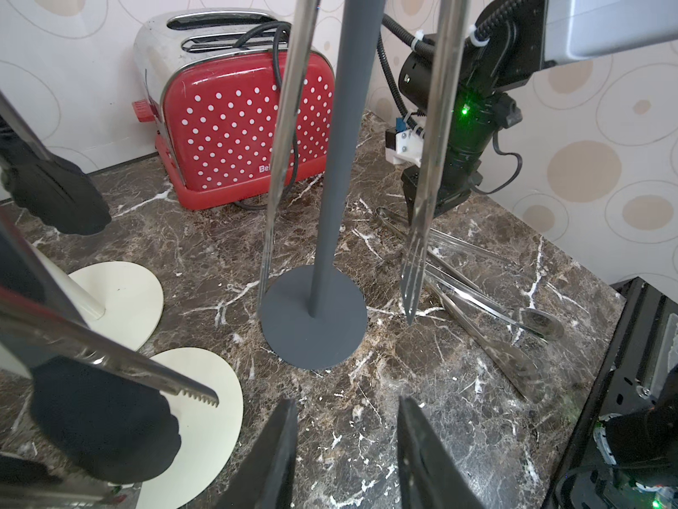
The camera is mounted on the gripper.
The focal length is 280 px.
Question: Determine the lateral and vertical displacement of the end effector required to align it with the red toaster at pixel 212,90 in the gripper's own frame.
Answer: 0.157 m left / 0.097 m up

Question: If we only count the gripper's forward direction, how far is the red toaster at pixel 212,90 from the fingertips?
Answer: 0.317 m

